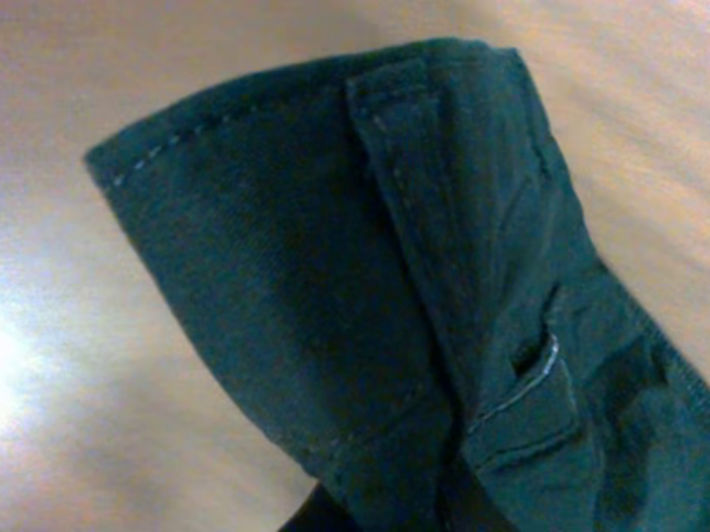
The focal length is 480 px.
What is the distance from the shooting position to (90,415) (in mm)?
256

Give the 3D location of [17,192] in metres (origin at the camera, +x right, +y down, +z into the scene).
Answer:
(-0.176, -0.038, 0.266)

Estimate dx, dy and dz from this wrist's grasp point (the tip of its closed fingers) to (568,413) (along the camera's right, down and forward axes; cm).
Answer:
(11.0, 4.7, 16.0)

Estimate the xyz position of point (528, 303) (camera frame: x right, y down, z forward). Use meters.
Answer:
(0.096, 0.021, 0.257)

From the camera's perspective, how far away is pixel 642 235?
0.889 ft

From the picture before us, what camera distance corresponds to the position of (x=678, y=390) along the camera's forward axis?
258mm

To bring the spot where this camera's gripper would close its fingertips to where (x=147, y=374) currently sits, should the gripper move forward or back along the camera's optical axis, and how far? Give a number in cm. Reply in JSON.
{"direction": "forward", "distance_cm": 16.4}

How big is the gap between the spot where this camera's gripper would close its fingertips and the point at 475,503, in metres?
0.037

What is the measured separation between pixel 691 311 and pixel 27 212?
375mm

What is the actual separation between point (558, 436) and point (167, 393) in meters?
0.209

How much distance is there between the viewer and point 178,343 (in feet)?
0.854

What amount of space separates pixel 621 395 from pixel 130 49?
33.6 centimetres

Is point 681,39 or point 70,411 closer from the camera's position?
point 70,411

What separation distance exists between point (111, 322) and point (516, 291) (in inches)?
8.47

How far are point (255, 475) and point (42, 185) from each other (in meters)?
0.189

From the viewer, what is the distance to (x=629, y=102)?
0.278m

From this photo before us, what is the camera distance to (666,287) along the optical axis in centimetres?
26.8

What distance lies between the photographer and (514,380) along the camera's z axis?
0.827 feet

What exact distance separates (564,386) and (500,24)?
0.710 feet

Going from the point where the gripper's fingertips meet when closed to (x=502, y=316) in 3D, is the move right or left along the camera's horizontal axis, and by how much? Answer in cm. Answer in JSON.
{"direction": "right", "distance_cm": 7.0}

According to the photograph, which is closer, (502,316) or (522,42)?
(502,316)

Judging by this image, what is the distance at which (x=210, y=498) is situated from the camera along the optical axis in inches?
9.97

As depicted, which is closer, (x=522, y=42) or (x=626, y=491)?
(x=626, y=491)

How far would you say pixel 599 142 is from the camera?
10.85 inches

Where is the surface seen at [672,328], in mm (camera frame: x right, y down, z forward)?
(187, 37, 266)
